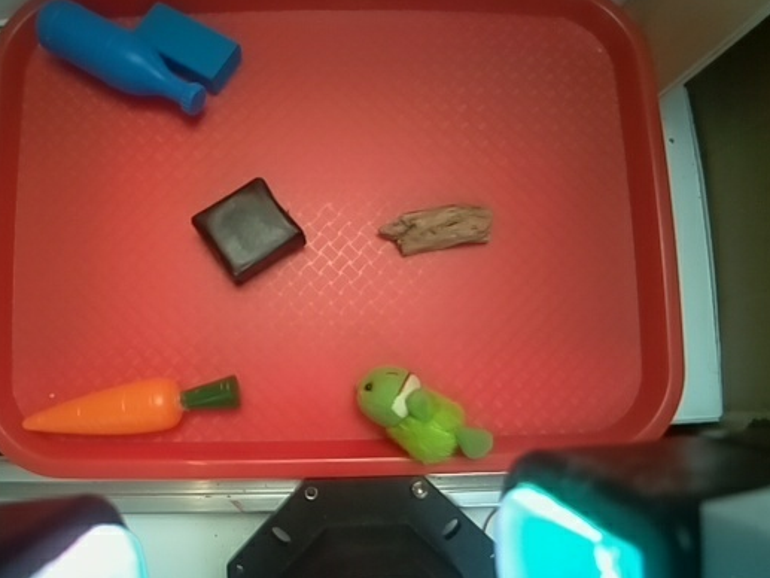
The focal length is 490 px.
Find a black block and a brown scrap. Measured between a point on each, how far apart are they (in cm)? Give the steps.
Black block: pixel (247, 230), depth ≈ 26.8 cm
Brown scrap: pixel (438, 230), depth ≈ 28.2 cm
Gap across the image ≈ 10.8 cm
Depth gap = 28.2 − 26.8 = 1.4 cm
Straight-line distance = √(gap across the image² + depth gap²) = √(10.8² + 1.4²) = 10.9 cm
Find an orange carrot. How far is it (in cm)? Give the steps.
Pixel: (128, 408)
Edge pixels: (31, 416), (238, 397)
Apparent size = √((238 − 31)² + (416 − 397)²) = 208 px
True size ≈ 11.8 cm
Depth = focal length × true size ÷ apparent size = 490 × 11.8 ÷ 208 = 27.8 cm
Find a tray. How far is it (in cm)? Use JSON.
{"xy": [544, 136], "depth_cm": 30.2}
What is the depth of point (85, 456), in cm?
27.3
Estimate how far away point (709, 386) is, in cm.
30.7
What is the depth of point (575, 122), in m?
0.303
